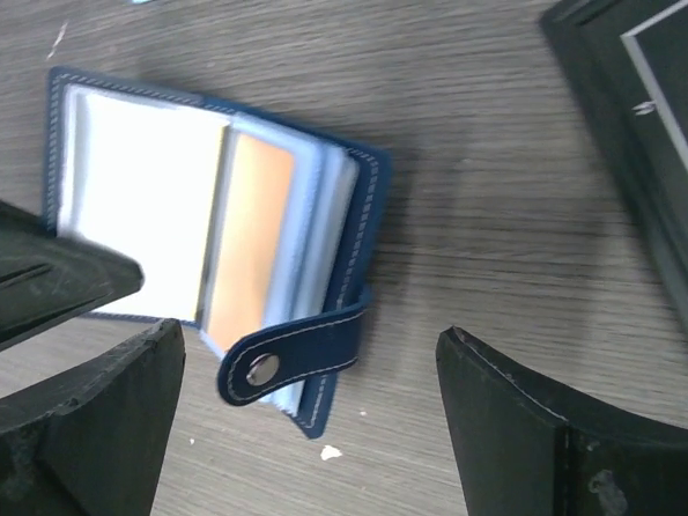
> How far is the card holder at pixel (301, 349) from the end effector fingertips? No need to be exact.
6 mm
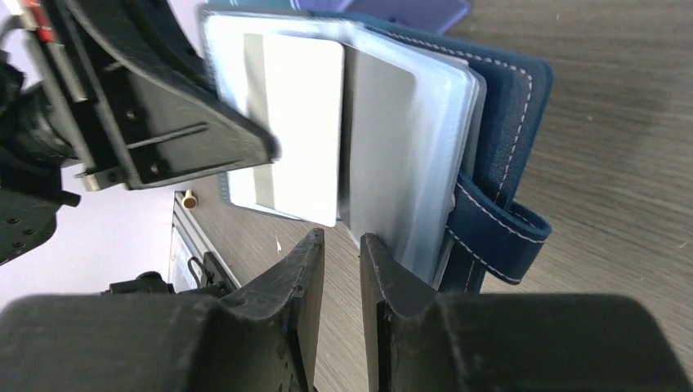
> How far is the wallet at pixel (494, 234) from the end effector fingertips?
A. 62 mm
B. 130 mm
C. 273 mm
D. 571 mm
A. 62 mm
